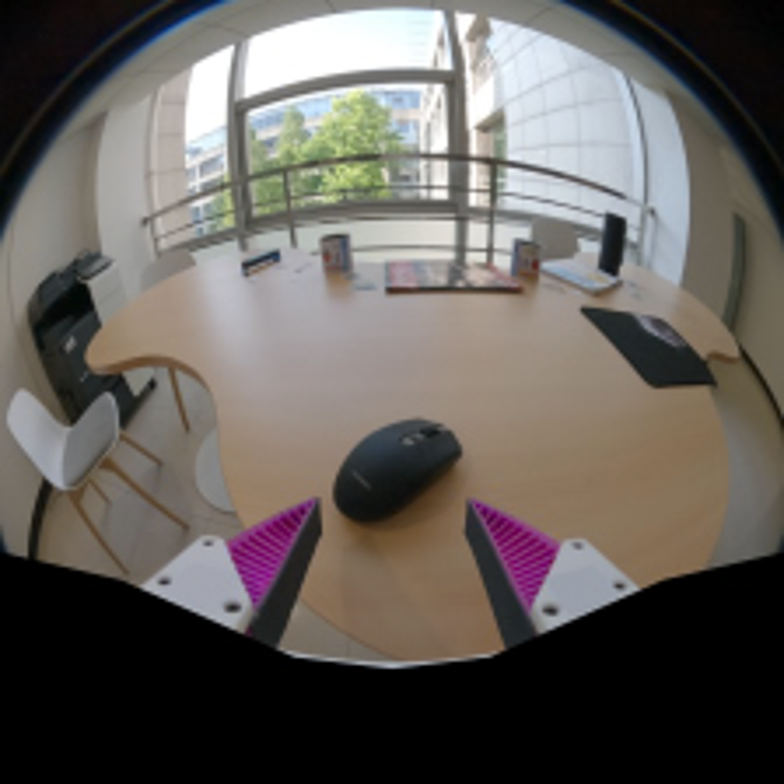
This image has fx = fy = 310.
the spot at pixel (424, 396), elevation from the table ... 0.0 in.
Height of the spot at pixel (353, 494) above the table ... 1.1 in.
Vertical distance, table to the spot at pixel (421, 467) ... 1.2 in.
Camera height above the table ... 8.2 in.
